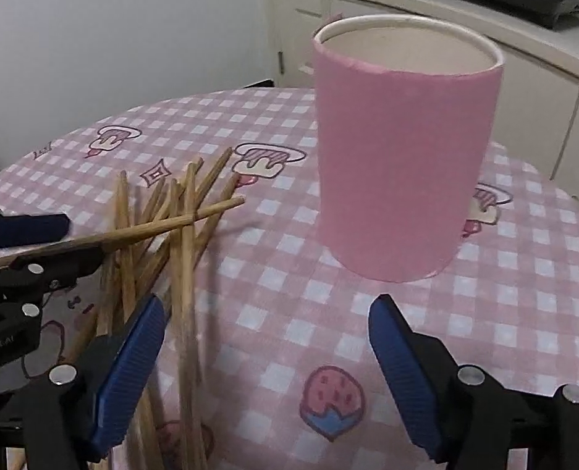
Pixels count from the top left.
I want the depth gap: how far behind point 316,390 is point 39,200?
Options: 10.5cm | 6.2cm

10.5cm

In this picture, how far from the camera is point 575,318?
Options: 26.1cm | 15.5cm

15.5cm

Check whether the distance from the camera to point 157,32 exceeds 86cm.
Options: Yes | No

Yes

